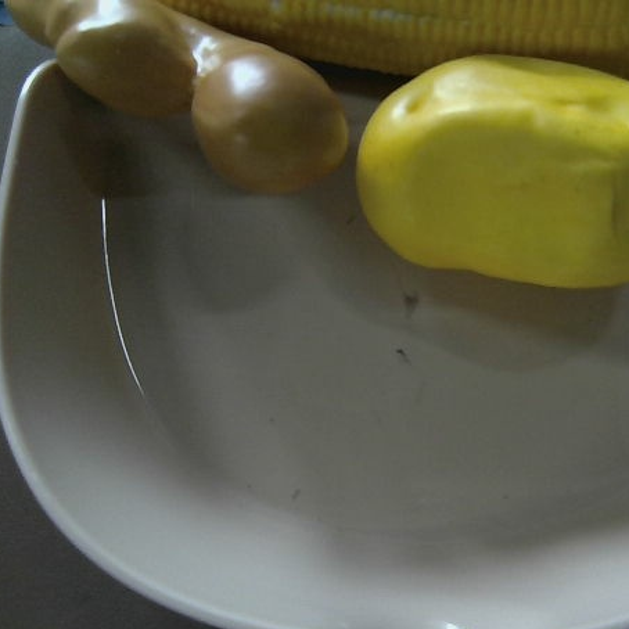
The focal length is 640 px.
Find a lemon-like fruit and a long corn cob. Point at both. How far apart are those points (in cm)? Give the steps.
Lemon-like fruit: pixel (523, 169), depth ≈ 15.9 cm
Long corn cob: pixel (384, 35), depth ≈ 18.7 cm
Gap in the image plane ≈ 5.7 cm
Depth gap = 18.7 − 15.9 = 2.8 cm
Total distance = √(gap in the image plane² + depth gap²) = √(5.7² + 2.8²) = 6.4 cm
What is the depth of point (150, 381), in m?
0.207
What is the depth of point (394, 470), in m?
0.200
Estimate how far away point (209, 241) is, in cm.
21.2
